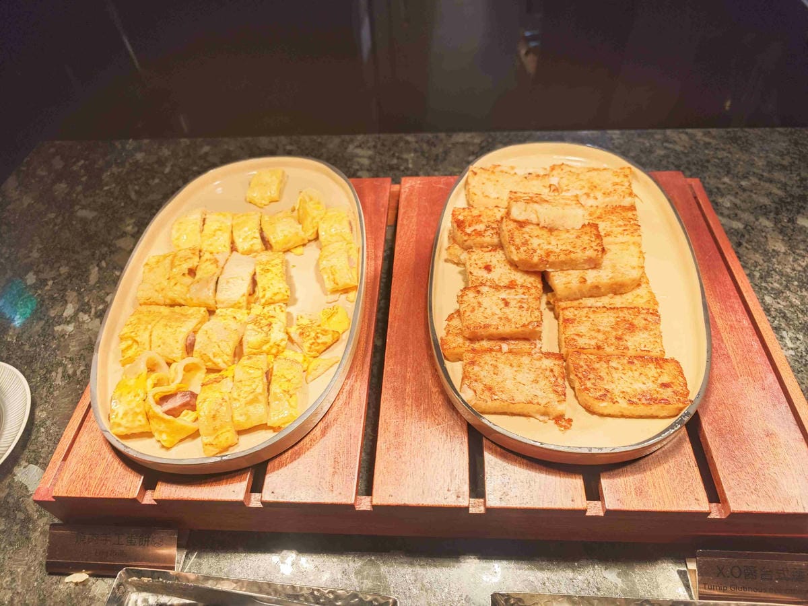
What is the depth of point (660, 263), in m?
0.463
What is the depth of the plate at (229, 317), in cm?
49.4
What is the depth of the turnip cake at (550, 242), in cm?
46.0
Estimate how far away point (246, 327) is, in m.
0.481
